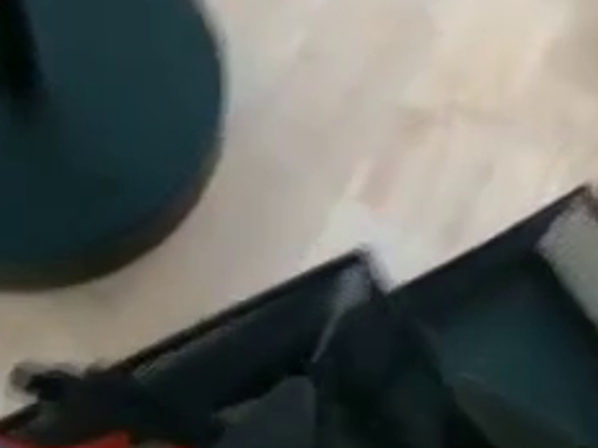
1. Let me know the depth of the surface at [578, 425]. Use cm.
28.8cm.
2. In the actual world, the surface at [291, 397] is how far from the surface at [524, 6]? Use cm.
32.5cm.
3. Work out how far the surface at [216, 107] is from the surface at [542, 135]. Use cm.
13.8cm.
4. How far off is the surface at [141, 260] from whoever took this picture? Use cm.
29.9cm.
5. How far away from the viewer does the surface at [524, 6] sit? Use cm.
38.3cm.
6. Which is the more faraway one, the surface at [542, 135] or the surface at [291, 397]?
The surface at [542, 135].
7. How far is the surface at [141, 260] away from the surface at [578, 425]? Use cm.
16.4cm.
